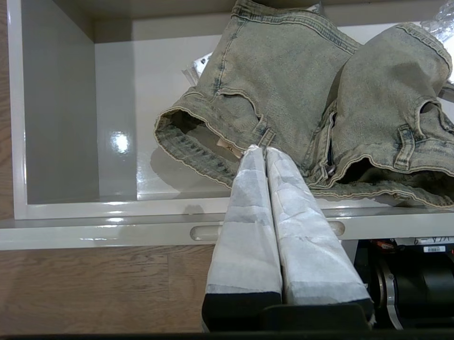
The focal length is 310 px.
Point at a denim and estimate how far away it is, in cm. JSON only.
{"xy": [308, 93], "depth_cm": 40.6}
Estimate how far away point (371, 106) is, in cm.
32.5
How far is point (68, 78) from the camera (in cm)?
40.6
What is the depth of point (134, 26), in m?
0.467
